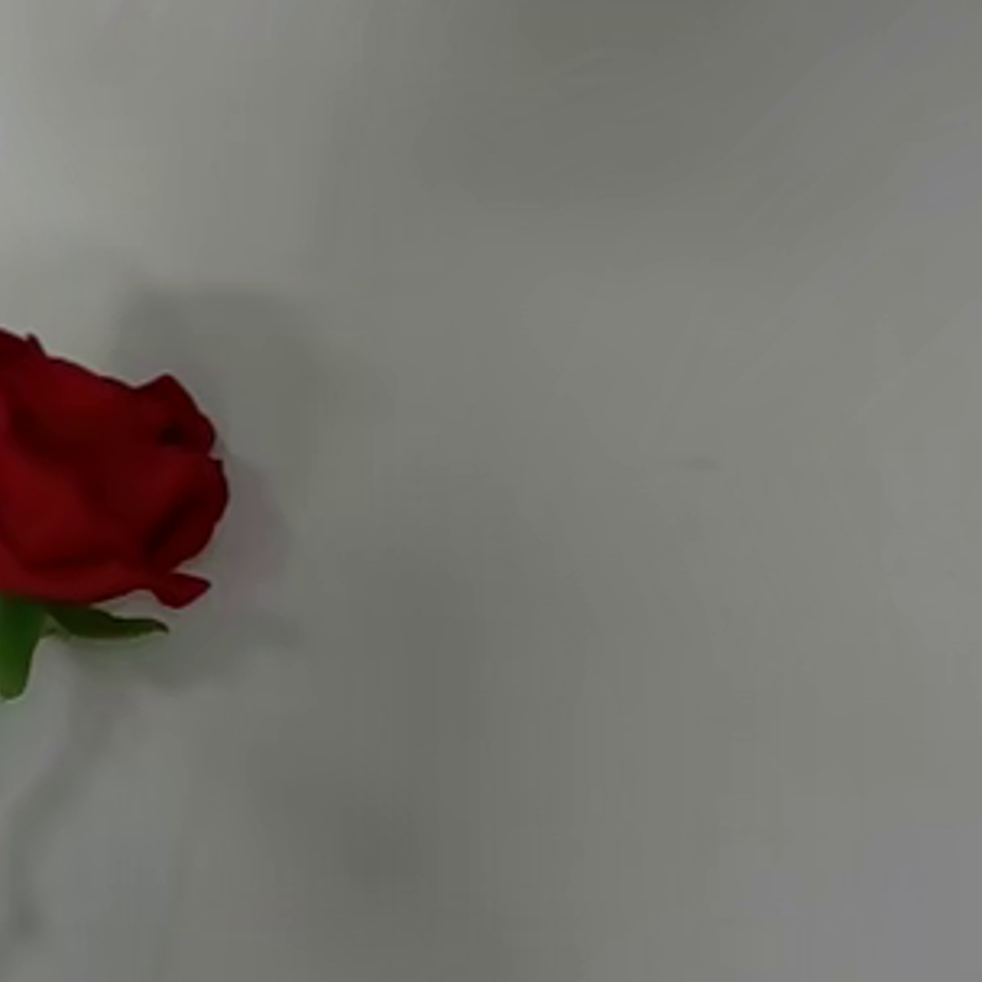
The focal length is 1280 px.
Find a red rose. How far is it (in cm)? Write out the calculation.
Location: (21, 465)
Edges: (10, 591), (73, 363)
Size in the image = sqrt((73 - 10)^2 + (591 - 363)^2) = 237 px
Actual size ≈ 5.8 cm
Distance = focal length * actual size / size in the image = 1280 * 5.8 / 237 = 31.3 cm
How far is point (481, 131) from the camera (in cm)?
31.6
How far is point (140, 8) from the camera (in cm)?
37.7
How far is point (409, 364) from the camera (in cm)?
31.9
